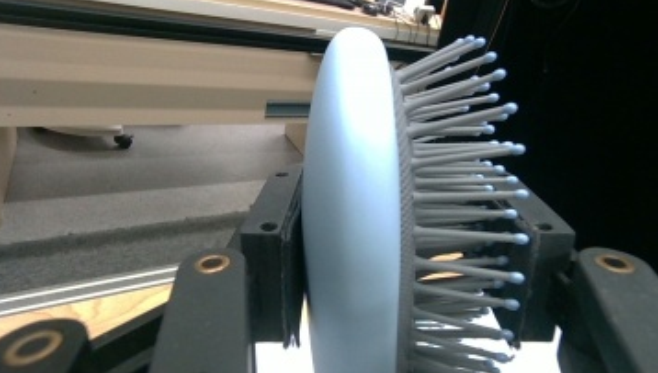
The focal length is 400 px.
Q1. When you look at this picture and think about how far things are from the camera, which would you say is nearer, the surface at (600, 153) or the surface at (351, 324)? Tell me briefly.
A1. Closer: the surface at (351, 324)

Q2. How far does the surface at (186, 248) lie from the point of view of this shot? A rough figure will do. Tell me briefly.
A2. Roughly 130 centimeters from the viewpoint.

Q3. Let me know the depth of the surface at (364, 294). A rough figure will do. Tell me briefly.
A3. Roughly 7 centimeters from the viewpoint.

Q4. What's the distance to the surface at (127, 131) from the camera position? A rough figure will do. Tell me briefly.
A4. Roughly 180 centimeters.

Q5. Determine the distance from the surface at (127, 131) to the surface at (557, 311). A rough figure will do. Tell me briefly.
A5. About 198 centimeters.

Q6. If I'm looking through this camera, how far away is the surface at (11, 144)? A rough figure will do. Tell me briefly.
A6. 150 centimeters or so.

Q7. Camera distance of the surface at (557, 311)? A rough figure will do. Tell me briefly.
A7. Roughly 7 centimeters from the viewpoint.

